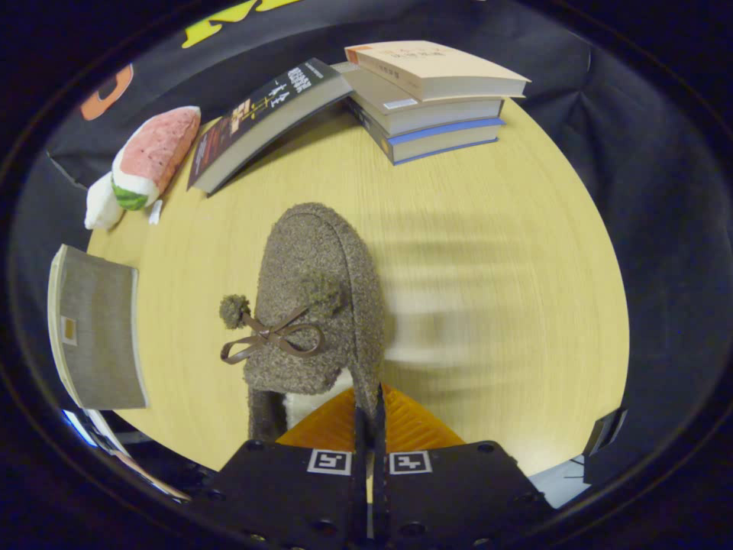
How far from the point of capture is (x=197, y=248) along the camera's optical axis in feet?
0.891

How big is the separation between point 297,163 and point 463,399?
0.361 m

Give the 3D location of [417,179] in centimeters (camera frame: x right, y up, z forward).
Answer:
(5.6, 12.5, 25.6)

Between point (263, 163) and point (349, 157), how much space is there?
0.133 meters

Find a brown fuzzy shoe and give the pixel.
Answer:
(319, 289)

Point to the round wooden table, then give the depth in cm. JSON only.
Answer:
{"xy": [495, 252], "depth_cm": 21.6}

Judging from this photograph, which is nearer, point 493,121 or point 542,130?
point 493,121

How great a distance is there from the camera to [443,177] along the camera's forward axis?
0.252 m

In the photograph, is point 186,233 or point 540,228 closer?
point 540,228

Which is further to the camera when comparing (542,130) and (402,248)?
(542,130)

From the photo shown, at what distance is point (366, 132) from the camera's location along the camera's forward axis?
29.0 cm

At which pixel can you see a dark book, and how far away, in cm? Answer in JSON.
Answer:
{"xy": [266, 122], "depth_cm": 22.1}

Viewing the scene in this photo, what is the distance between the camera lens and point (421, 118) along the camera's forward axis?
0.209 metres

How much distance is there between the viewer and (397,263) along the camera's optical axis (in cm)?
22.6

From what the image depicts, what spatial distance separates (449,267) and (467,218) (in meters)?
0.067

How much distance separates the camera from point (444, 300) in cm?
20.7

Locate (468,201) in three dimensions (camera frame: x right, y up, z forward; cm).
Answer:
(10.9, 9.2, 23.8)

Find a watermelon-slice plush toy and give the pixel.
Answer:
(147, 156)

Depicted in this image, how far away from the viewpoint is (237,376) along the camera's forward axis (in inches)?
8.22

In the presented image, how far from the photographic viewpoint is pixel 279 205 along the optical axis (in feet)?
0.888

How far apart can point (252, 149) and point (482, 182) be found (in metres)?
0.292

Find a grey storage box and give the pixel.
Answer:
(98, 335)
